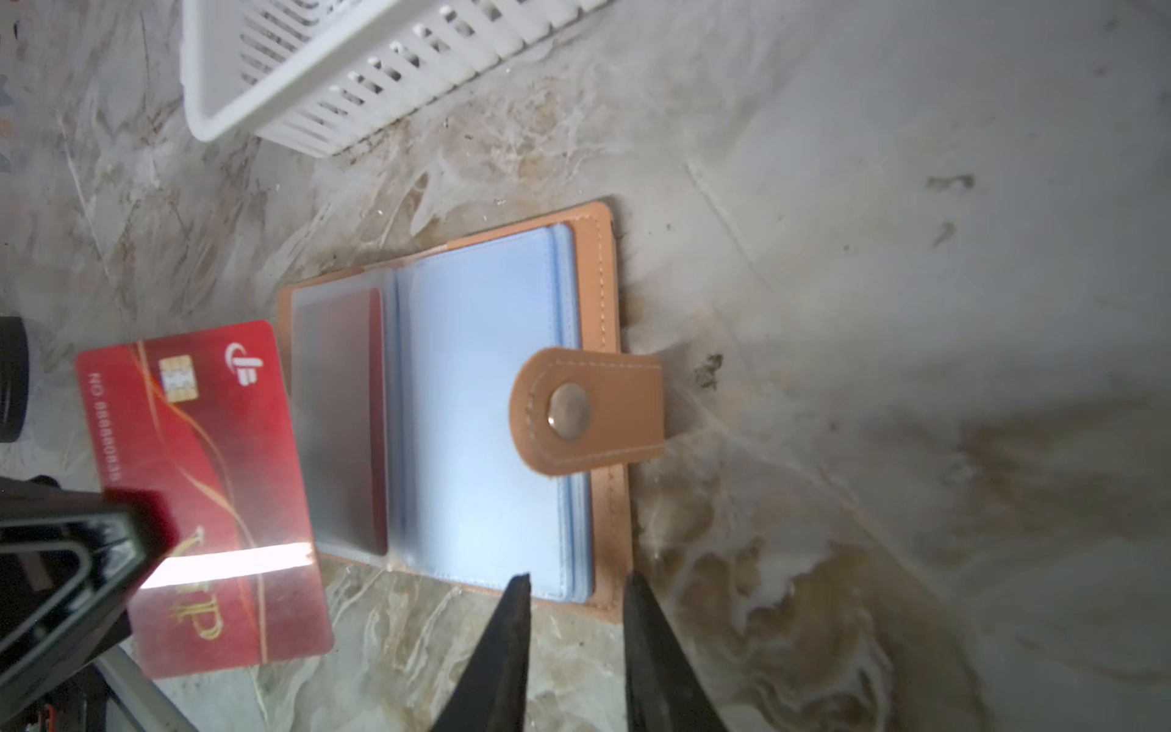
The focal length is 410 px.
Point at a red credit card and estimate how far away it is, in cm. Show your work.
Location: (185, 398)
Edges: (172, 337), (236, 667)
Span in pixels = √((236 - 172)² + (667 - 337)²) = 336 px
Real span ≈ 8.7 cm
Distance = focal length × real span / span in pixels = 410 × 8.7 / 336 = 10.6 cm
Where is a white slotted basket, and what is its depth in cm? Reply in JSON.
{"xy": [307, 72], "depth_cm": 11.4}
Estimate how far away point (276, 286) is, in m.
0.191
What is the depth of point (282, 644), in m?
0.115
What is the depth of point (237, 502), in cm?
11.1
